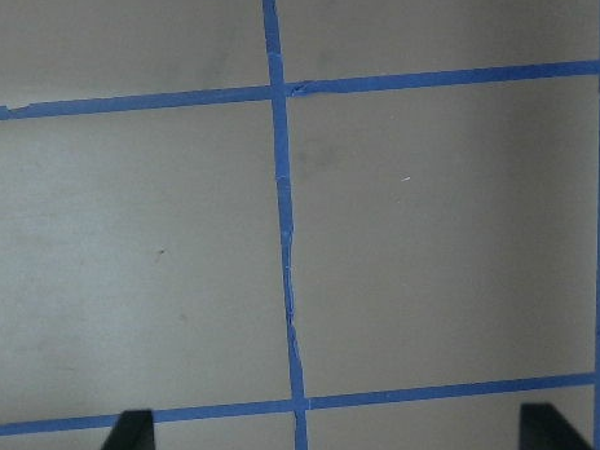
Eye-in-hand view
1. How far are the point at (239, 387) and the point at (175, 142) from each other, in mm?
192
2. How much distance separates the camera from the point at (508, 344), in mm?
469
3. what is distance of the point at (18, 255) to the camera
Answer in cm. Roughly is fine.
43
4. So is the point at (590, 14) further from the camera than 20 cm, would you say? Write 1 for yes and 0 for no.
1
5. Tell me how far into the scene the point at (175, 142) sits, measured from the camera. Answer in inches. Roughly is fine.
17
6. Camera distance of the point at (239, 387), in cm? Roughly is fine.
46
